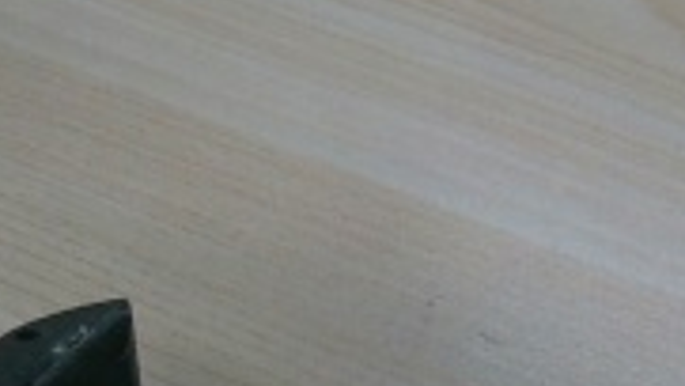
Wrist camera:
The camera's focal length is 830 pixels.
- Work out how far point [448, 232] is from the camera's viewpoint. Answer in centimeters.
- 13.0 centimeters.
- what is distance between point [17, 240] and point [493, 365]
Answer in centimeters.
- 7.8 centimeters.
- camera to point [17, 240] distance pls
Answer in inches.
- 5.5 inches.
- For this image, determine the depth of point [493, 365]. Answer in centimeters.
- 11.5 centimeters.
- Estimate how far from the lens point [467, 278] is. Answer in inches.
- 4.9 inches.
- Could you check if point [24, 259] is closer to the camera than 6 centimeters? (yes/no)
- No.
